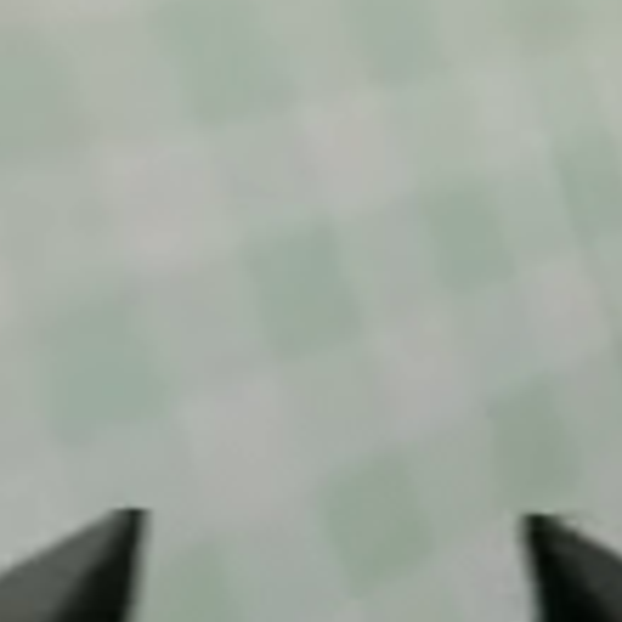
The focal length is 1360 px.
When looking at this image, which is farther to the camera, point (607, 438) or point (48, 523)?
point (607, 438)

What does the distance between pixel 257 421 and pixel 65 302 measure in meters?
0.071

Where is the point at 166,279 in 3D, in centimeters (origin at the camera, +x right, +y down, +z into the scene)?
(-4.3, -0.9, 40.5)

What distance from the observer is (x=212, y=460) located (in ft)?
1.318

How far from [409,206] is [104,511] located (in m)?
0.157

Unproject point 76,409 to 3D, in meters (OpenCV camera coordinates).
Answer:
(-0.065, 0.028, 0.379)

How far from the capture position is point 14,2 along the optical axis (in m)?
0.392

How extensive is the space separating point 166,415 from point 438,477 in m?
0.105

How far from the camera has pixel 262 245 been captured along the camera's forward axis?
428 millimetres

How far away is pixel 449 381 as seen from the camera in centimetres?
46.3

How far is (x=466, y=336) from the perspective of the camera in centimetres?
47.2

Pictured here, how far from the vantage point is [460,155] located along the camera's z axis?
48.7cm

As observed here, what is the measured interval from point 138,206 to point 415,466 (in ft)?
0.414

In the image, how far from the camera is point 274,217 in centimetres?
43.3

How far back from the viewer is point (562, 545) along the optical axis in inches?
4.49

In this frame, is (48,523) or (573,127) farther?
(573,127)

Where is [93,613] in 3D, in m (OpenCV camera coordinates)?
(-0.017, 0.023, 0.104)

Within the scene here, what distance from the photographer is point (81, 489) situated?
37.6 centimetres

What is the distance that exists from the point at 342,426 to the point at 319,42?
0.129 m

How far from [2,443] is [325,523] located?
0.108 meters
